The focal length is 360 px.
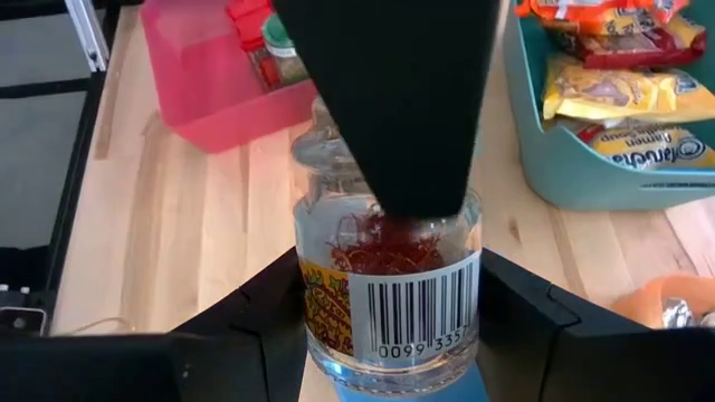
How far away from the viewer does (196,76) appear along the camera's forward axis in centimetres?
44.0

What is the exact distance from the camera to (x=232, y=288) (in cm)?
34.3

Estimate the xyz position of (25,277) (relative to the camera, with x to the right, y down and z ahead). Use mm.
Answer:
(-326, 78, 356)

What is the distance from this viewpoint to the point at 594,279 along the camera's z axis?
1.068ft

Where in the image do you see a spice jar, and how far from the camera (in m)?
(389, 293), 0.067 m

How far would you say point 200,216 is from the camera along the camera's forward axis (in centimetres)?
37.3

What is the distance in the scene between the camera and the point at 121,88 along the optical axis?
0.442m

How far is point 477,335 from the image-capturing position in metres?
0.084

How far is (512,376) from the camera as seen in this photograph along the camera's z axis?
0.240ft

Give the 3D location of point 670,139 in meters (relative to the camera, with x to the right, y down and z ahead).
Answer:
(0.266, -0.050, 0.304)

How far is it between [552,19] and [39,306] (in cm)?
53.7

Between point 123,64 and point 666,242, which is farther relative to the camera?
point 123,64

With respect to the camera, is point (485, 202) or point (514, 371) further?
point (485, 202)

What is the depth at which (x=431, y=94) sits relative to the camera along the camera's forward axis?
0.047 meters

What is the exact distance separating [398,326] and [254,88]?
1.346 ft

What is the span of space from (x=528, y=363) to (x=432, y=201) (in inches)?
1.52

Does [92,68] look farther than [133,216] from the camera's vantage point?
Yes

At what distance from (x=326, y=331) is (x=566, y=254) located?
0.331m
